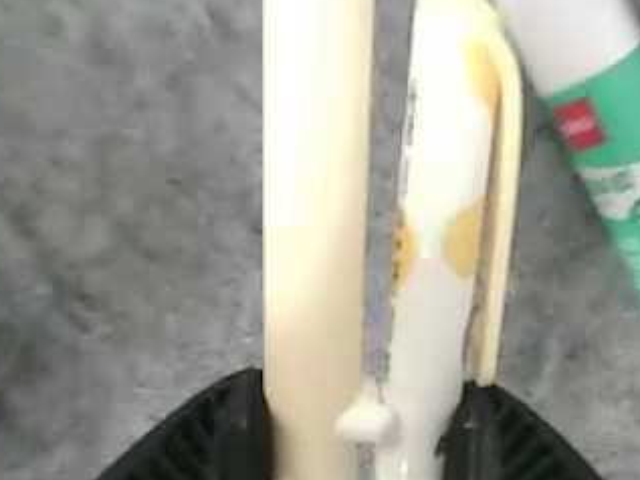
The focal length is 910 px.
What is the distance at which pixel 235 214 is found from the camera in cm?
18.4

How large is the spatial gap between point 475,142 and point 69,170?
0.103 metres

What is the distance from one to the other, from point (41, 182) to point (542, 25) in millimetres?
101

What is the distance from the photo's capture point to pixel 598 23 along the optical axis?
149mm

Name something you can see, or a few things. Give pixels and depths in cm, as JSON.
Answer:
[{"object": "green-and-white glue stick", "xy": [634, 178], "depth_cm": 15.7}]

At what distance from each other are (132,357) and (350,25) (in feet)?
0.370

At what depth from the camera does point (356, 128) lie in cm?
10.7

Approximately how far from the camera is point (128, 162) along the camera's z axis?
7.21 inches

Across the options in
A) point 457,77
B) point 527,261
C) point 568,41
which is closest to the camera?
point 457,77

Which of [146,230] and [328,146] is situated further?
[146,230]

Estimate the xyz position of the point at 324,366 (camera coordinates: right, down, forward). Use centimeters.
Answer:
(0.1, 1.6, 11.7)

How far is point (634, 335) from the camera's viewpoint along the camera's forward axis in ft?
0.595

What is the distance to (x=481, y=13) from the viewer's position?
10.2 centimetres

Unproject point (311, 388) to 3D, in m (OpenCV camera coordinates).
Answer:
(-0.001, 0.019, 0.119)

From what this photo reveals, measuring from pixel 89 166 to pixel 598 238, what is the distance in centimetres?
10.1

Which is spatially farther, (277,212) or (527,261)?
(527,261)

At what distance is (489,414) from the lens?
121 mm

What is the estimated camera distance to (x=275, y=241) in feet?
0.373
